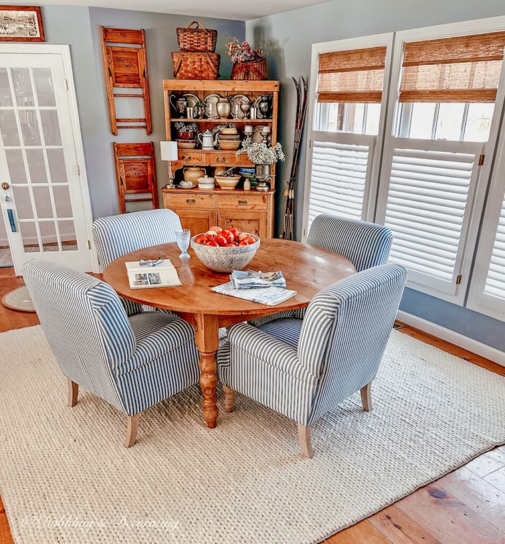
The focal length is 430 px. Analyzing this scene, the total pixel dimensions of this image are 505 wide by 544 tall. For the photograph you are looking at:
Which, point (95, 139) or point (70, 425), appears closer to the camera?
point (70, 425)

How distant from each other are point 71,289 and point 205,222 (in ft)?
8.55

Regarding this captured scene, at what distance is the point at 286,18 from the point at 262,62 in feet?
1.49

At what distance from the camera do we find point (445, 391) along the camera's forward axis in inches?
102

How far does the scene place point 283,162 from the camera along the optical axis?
442 centimetres

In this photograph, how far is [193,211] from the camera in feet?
14.1

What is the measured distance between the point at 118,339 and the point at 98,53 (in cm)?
317

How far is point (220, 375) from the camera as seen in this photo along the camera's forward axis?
2.24m

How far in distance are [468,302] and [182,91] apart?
325cm

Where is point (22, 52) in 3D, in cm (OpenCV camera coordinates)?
(-201, -192, 379)

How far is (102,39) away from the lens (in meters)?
3.88

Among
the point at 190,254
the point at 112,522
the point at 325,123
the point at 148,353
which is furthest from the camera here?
the point at 325,123

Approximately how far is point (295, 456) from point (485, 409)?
1172mm

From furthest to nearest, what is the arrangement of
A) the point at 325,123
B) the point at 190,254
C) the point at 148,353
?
1. the point at 325,123
2. the point at 190,254
3. the point at 148,353

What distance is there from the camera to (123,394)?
1.98m

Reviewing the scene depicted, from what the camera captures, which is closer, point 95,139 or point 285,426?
point 285,426

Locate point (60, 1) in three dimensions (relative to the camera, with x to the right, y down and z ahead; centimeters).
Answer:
(-158, -223, 357)

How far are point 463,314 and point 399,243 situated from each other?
0.69 m

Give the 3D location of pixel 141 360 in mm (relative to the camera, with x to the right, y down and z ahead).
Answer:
(-513, 408, 1993)

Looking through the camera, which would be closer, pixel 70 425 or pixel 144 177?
pixel 70 425

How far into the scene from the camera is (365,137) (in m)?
3.47

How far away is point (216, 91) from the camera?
14.1ft

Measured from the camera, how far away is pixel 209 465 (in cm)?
202
